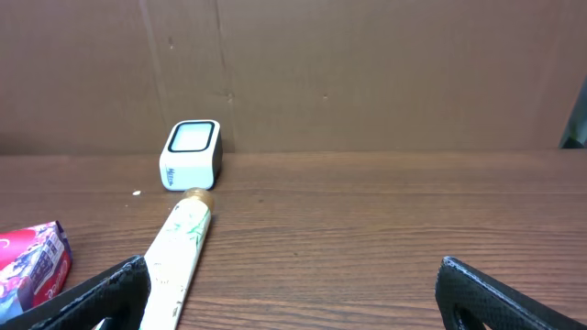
Looking at the image, how far left or right of the fingertips is the gold cap, in mm? A rough figure will do.
Answer: left 133 millimeters
How much further along its pointing direction must the tool tip go to reach the level of the gold cap, in mm? A rough figure will do.
Answer: 294 millimeters
